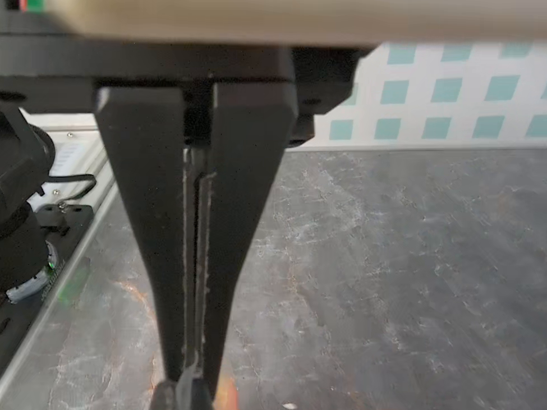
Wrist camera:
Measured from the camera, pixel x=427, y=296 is 32.6 centimeters away.
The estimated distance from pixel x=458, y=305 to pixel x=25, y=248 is 33.9 centimeters.
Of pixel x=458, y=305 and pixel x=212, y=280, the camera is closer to pixel x=212, y=280.
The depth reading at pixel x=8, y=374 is 24.6 centimeters.
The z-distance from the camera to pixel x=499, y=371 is 28.1 centimeters.
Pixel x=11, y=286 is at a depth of 27.7 centimeters.
